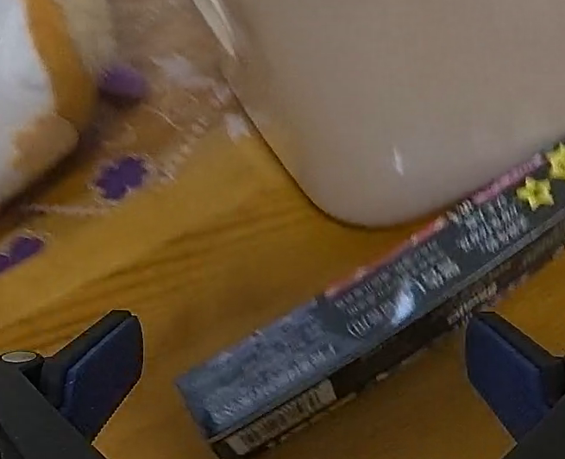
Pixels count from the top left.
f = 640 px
Where along the depth axis is the spot at 379,437, counting from the camera?
186 mm
Determine the distance from the long black box at pixel 393,303 to the beige plastic bin at pixel 524,17.
90 mm
Is the spot at 349,37 nearer to the point the photo was taken from than the long black box at pixel 393,303?
yes
Need depth of the beige plastic bin at pixel 524,17 from the camera.
163 mm
